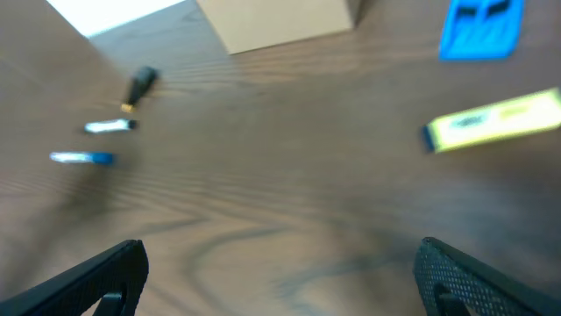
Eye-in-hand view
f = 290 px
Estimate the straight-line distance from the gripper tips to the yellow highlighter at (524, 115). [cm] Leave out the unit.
20.1
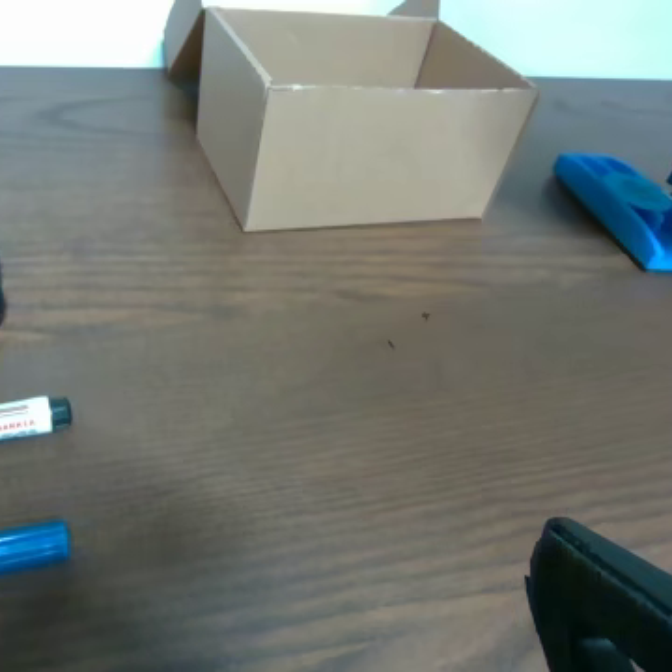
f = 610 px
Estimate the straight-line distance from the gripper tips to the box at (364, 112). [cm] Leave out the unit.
31.4
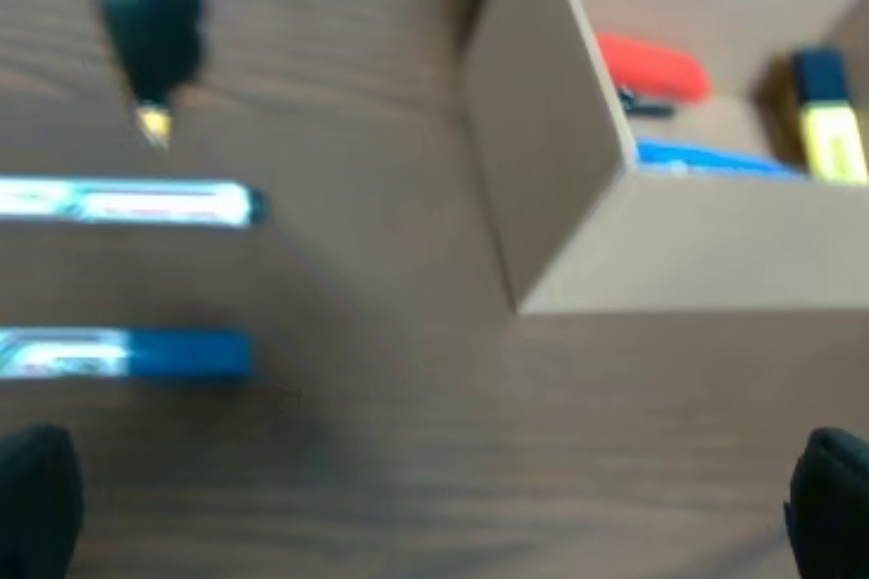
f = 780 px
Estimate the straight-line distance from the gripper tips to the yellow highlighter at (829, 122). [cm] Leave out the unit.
34.2
